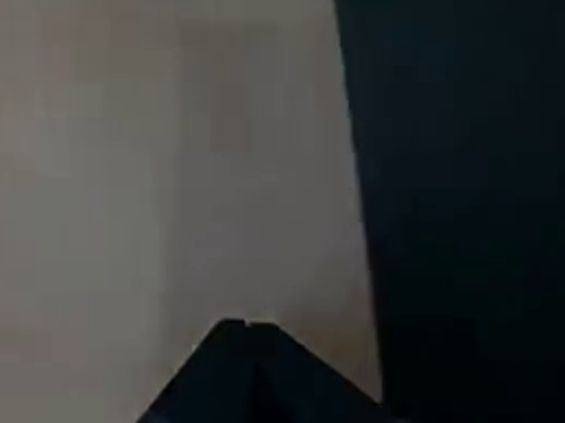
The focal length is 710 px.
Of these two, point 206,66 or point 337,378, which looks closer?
point 337,378

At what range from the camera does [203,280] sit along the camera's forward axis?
0.150 meters

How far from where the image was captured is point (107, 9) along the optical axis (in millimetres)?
160

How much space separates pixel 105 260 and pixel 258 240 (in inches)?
1.36

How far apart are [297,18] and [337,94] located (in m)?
0.019

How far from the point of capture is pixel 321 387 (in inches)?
3.25

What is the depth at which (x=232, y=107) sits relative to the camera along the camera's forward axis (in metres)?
0.153

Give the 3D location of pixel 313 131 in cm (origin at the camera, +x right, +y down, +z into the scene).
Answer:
(0.6, -1.6, 15.0)

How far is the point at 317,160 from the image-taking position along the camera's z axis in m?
0.150

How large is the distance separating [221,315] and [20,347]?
48 millimetres

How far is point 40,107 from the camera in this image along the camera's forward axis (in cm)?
16.0

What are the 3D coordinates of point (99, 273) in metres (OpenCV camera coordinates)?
(-0.041, 0.014, 0.154)

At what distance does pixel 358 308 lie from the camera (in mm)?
144

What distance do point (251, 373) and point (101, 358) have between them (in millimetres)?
76

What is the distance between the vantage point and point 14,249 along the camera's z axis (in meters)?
0.157

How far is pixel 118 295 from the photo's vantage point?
0.152 meters

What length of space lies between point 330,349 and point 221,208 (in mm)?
37

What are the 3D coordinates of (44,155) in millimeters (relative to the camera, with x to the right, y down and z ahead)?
(-55, -13, 159)

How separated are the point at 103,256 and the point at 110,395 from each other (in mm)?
31
